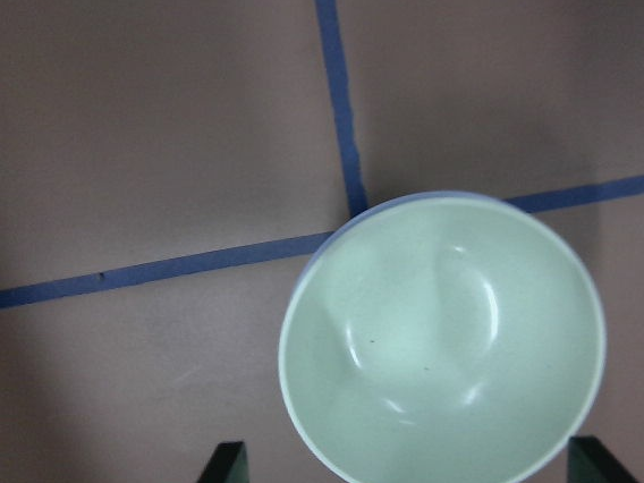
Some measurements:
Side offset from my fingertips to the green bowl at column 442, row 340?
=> 3.0 cm to the right.
